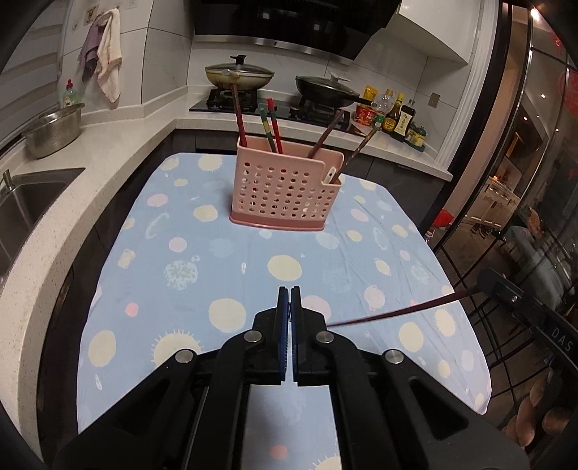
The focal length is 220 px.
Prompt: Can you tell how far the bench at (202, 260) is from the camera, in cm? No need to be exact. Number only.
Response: 32

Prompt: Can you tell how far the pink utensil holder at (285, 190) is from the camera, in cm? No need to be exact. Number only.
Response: 36

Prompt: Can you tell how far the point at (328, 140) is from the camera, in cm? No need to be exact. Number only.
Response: 77

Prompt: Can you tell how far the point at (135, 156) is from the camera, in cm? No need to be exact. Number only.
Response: 41

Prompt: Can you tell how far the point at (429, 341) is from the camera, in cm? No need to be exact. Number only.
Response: 29

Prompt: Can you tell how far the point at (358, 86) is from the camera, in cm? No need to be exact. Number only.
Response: 111

